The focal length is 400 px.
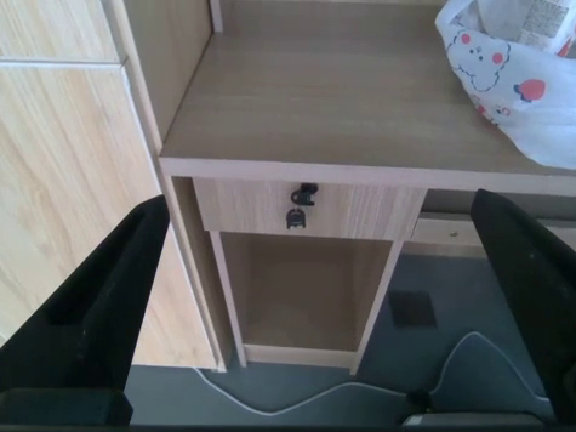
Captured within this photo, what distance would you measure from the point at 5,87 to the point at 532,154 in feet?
1.887

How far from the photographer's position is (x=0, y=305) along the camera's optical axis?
2.491 feet

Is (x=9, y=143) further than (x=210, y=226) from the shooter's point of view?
No

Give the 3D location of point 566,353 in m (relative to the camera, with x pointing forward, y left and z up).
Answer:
(0.083, -0.058, -0.029)

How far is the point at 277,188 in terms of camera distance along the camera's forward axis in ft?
1.627

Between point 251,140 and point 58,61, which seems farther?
point 251,140

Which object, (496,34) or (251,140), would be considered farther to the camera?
(496,34)

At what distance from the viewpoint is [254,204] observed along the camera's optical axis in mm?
522

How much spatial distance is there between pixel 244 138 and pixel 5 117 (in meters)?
0.266

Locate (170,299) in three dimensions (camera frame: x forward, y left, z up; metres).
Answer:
(0.696, 0.210, -0.148)

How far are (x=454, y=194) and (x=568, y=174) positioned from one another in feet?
0.405

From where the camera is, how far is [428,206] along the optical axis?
1.760ft

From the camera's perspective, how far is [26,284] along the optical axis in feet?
2.266

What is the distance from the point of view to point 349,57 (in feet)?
2.022

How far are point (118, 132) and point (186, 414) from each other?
749 mm

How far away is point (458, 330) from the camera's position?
3.448 ft

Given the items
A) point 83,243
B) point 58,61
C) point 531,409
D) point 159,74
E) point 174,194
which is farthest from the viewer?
point 531,409

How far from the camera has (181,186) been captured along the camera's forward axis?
52.5 centimetres

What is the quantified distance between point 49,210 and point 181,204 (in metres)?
0.186

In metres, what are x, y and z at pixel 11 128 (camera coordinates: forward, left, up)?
(0.439, 0.313, 0.100)

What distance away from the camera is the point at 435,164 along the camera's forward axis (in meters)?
0.458

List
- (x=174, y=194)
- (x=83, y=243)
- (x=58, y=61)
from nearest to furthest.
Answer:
1. (x=58, y=61)
2. (x=174, y=194)
3. (x=83, y=243)

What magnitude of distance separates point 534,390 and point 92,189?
1.075m
